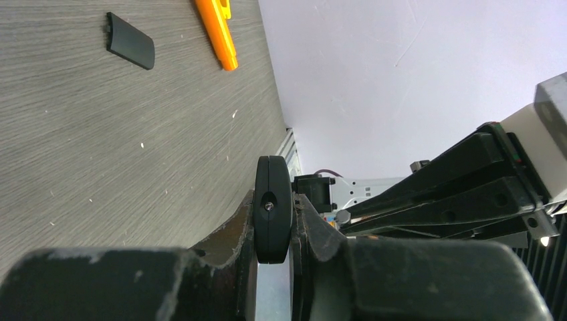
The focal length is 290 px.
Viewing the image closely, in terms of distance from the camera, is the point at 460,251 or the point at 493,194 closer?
the point at 460,251

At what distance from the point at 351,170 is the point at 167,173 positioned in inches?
25.51

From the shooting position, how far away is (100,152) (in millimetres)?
259

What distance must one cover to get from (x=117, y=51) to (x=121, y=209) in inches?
6.06

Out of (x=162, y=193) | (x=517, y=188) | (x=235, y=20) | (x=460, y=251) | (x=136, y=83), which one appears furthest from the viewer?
(x=235, y=20)

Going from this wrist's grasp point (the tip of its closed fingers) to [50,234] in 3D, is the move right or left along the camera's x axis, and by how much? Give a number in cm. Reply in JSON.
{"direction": "left", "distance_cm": 17.2}

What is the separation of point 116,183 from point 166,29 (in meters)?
0.207

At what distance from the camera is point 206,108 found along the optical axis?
0.434 metres

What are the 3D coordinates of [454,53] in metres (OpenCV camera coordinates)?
(0.409, -0.259, 0.686)

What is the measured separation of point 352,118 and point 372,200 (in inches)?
24.31

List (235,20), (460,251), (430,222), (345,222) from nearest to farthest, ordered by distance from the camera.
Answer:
(460,251), (430,222), (345,222), (235,20)

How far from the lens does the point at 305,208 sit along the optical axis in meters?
0.113

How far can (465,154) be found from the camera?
191 mm

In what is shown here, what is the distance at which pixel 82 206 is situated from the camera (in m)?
0.239

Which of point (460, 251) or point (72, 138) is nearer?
point (460, 251)

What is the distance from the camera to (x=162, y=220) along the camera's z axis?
328mm

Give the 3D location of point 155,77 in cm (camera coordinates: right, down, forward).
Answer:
(-14.9, -9.7, 33.4)

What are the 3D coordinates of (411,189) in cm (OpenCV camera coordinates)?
(9.4, 2.1, 21.2)

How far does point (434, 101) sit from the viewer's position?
0.746 m

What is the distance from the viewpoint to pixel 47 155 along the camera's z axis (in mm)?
216

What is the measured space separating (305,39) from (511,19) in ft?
1.515

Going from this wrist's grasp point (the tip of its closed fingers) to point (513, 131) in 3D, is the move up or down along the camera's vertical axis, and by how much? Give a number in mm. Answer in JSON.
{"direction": "up", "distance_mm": 38}

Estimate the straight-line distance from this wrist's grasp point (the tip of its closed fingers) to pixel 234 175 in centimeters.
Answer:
36.1

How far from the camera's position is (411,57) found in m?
0.709

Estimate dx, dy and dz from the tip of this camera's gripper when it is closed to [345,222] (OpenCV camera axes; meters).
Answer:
(0.051, 0.029, 0.075)

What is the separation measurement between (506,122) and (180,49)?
0.368 metres

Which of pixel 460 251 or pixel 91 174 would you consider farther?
pixel 91 174
